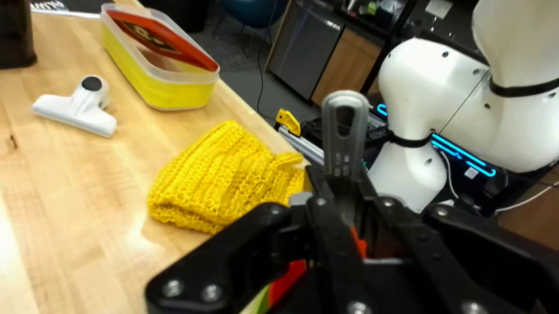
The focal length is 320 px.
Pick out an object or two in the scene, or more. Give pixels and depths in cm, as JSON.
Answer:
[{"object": "folded yellow knitted cloth", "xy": [227, 183], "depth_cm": 34.3}, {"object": "white clip", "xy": [79, 106], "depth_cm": 37.6}]

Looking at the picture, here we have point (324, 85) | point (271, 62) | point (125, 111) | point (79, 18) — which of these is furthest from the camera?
point (271, 62)

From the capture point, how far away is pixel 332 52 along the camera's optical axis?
279.7cm

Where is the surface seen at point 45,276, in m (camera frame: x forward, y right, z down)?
(0.250, -0.183, 0.093)

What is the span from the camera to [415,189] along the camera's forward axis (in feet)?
1.650

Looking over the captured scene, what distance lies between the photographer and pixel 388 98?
0.466 metres

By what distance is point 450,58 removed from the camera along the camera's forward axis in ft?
1.409

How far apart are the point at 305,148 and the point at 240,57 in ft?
9.473

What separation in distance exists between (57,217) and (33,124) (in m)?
0.144

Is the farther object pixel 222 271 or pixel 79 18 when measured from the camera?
pixel 79 18

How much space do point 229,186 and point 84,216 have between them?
0.454 feet

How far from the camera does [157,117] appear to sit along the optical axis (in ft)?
1.505

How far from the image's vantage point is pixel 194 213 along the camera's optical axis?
0.314m

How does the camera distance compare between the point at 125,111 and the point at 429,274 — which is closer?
the point at 429,274

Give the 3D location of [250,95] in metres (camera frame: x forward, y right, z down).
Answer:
(2.860, -0.263, -0.550)

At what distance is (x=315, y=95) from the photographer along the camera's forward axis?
304.5 cm

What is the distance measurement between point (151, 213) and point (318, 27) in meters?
2.821

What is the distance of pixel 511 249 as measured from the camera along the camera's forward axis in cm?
9.9
